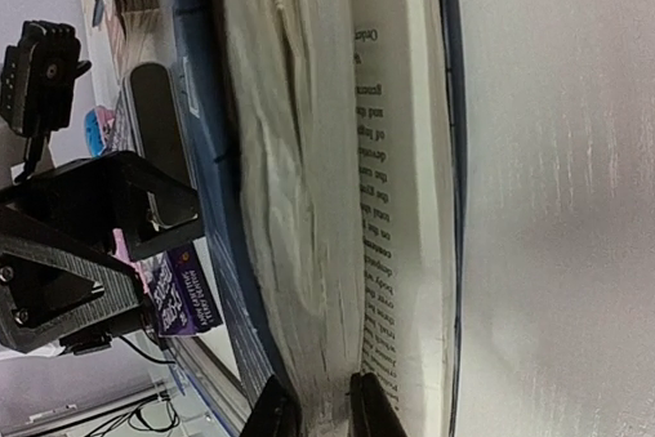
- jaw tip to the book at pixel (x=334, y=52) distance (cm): 7
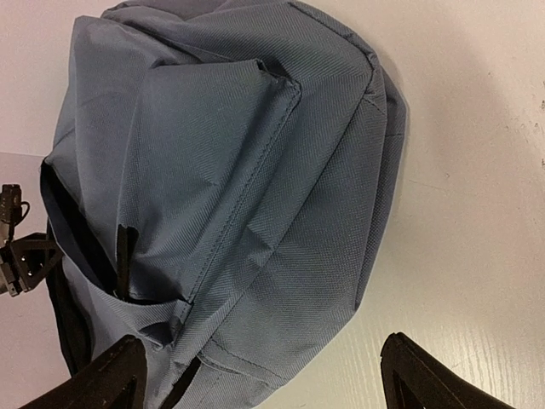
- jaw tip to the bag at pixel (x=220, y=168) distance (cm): 9
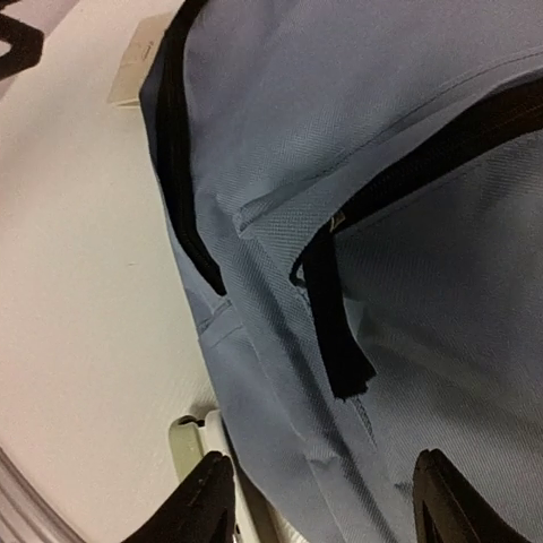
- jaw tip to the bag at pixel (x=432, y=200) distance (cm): 9
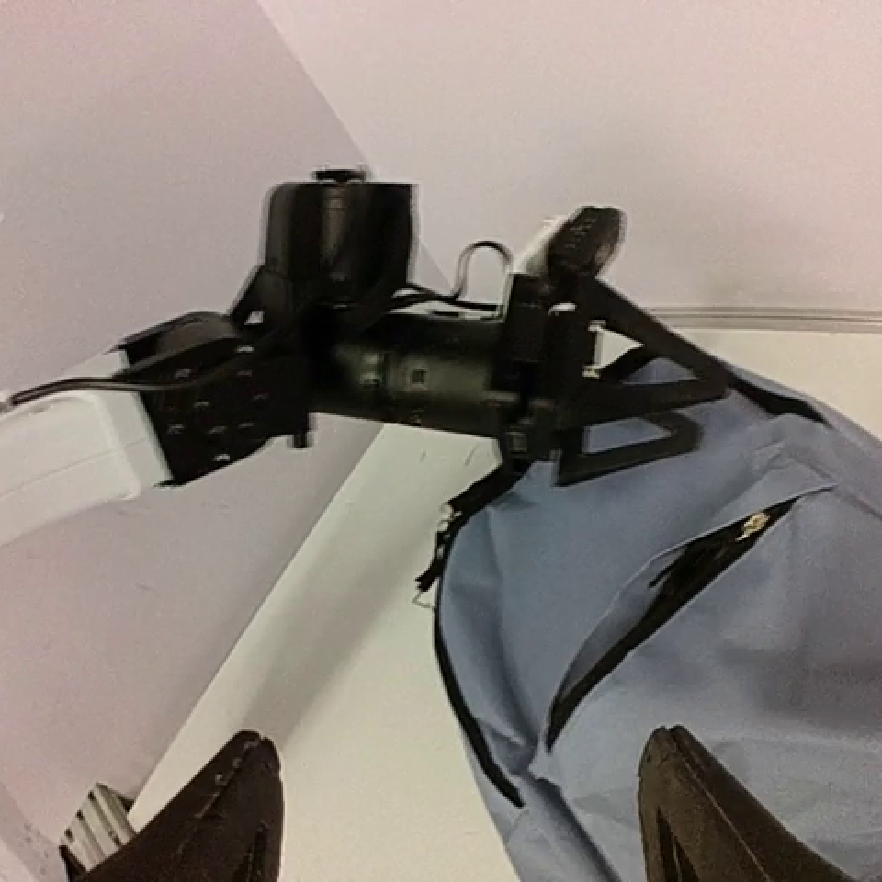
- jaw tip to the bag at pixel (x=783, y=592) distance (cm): 21
